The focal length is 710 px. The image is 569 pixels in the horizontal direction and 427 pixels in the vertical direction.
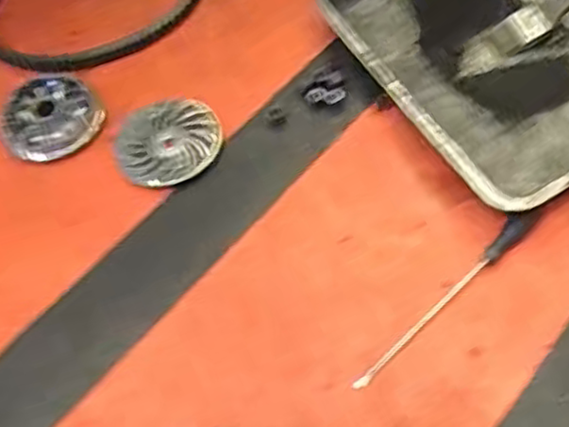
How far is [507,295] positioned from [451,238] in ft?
0.263

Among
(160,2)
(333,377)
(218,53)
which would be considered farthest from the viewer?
(160,2)

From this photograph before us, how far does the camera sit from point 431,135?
711mm

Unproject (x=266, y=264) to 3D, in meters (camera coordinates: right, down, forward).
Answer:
(-0.017, 0.051, 0.721)

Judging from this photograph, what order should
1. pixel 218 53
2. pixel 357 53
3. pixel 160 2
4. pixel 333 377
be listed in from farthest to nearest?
pixel 160 2, pixel 218 53, pixel 357 53, pixel 333 377

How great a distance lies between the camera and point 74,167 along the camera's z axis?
829 mm

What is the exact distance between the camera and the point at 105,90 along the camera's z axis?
3.066 feet

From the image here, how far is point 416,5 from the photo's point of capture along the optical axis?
0.888m

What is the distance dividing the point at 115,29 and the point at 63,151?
25.6cm

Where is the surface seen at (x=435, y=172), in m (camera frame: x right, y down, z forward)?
(0.160, -0.043, 0.741)

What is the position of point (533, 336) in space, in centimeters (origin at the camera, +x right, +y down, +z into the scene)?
(23.1, 11.4, 64.5)

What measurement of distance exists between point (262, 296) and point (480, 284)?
0.212 meters

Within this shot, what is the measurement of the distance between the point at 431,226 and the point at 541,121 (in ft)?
0.591

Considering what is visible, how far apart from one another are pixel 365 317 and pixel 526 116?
0.294m

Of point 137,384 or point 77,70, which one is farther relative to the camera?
point 77,70

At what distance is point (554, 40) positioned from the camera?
0.808 meters

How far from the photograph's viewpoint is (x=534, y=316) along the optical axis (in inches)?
25.73

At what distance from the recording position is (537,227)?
688 millimetres

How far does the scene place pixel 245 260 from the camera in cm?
72.7

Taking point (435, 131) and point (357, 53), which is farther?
point (357, 53)

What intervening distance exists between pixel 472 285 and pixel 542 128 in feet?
0.681

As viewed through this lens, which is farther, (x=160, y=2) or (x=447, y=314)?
(x=160, y=2)

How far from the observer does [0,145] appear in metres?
0.863
